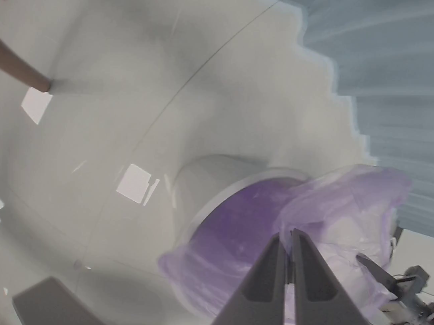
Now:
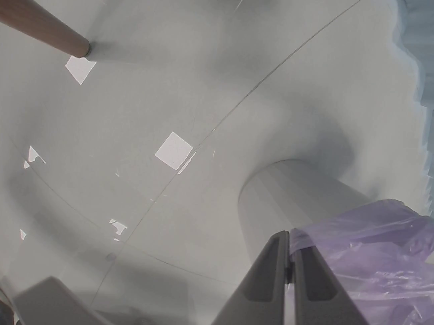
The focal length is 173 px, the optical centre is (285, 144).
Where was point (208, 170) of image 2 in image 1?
[143, 170]
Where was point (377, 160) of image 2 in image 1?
[304, 148]
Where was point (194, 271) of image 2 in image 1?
[150, 270]
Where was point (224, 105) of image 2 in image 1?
[149, 116]
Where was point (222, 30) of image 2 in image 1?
[143, 60]
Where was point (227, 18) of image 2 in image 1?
[146, 50]
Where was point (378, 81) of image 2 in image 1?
[288, 80]
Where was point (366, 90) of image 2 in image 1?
[275, 89]
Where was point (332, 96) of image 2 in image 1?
[241, 98]
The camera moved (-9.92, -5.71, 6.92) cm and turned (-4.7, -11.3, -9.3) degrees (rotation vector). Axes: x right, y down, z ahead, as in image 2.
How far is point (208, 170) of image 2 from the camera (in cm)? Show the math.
Match in image 1: (143, 170)
Lens distortion: too large to triangulate
Depth ≈ 26.4 cm
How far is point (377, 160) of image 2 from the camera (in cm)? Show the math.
Match in image 1: (304, 148)
Lens distortion: too large to triangulate
Depth ≈ 46.3 cm
